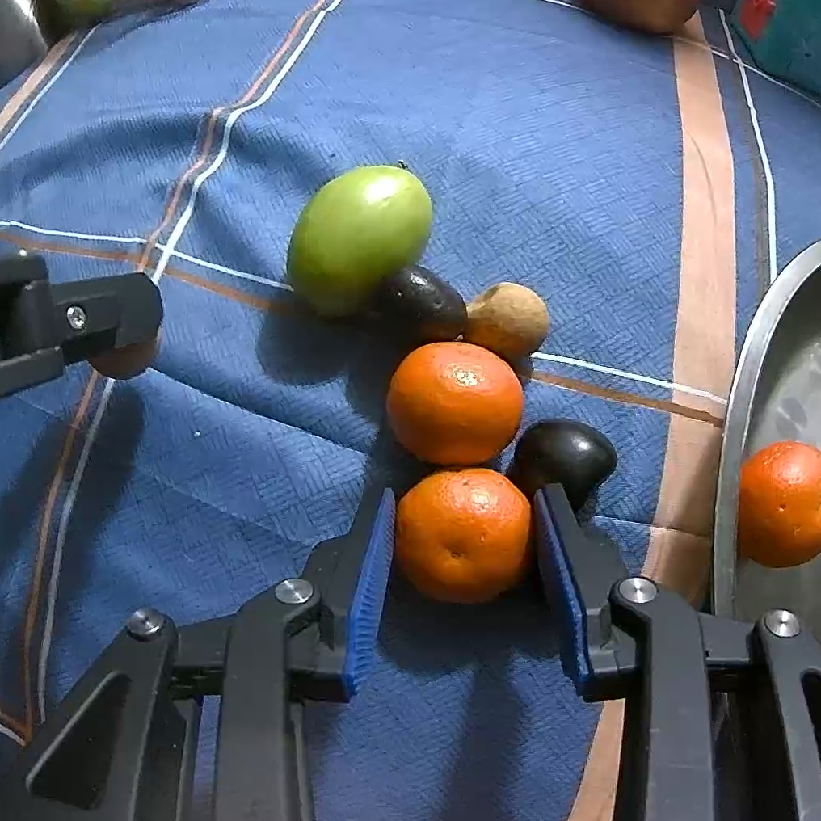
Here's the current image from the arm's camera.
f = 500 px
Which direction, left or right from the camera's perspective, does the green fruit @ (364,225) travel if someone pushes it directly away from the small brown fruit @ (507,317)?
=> left
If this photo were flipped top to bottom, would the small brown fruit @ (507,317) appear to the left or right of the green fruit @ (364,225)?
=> right
